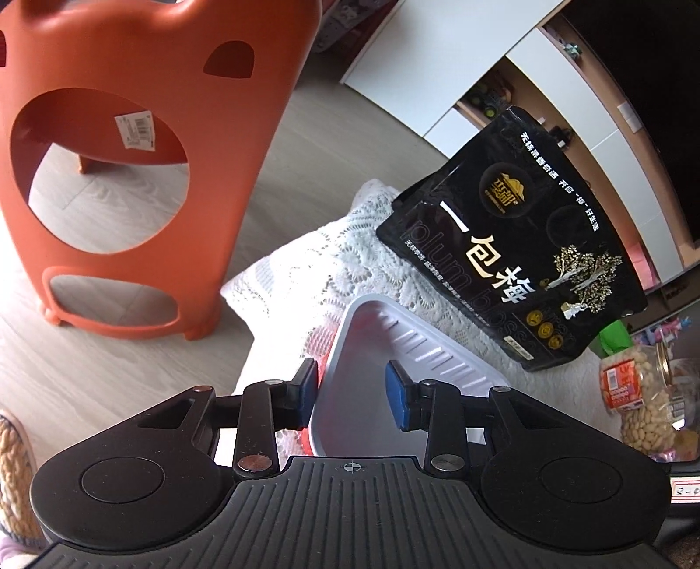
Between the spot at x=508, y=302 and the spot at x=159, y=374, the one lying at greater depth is the spot at x=159, y=374.
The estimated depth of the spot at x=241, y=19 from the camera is 140 mm.
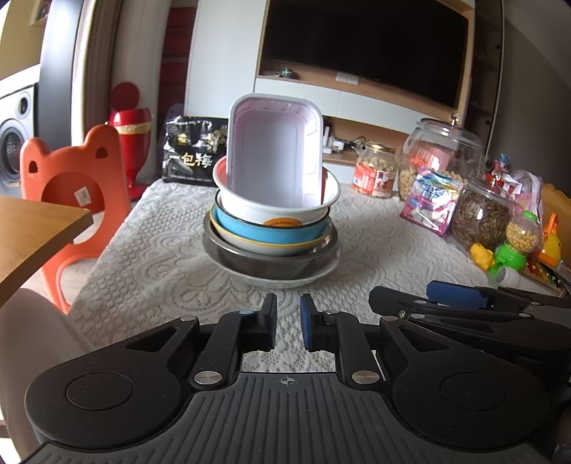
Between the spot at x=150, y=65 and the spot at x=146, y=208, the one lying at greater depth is the spot at x=150, y=65.
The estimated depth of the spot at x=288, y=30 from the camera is 1435 mm.
